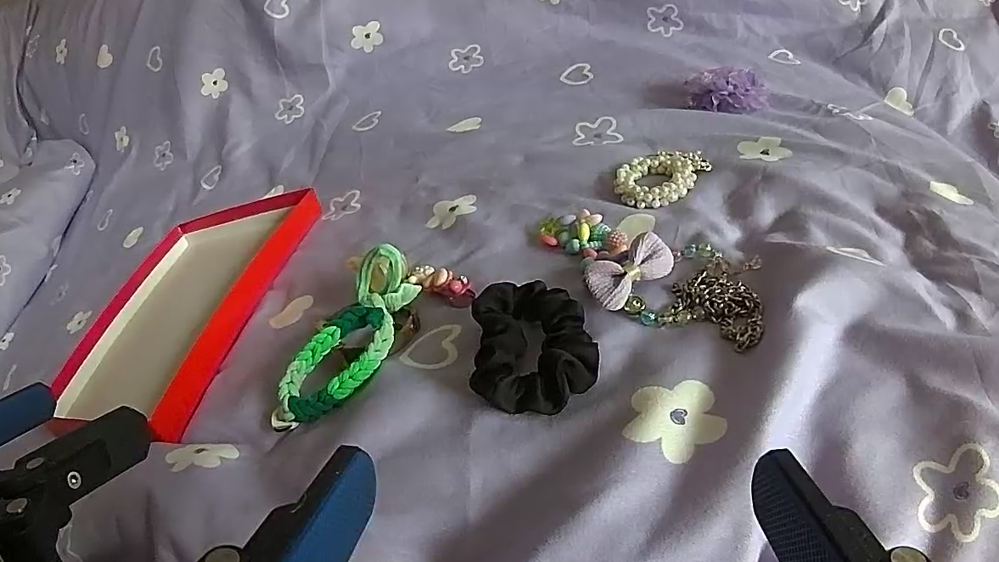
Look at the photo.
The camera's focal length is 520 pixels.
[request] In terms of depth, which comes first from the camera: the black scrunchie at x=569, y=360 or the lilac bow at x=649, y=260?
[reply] The black scrunchie
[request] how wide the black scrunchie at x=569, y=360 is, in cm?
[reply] About 5.4 cm
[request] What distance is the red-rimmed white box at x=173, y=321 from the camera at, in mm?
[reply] About 378 mm
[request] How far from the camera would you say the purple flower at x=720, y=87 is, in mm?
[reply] About 426 mm
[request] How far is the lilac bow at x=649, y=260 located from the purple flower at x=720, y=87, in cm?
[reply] About 25.0 cm
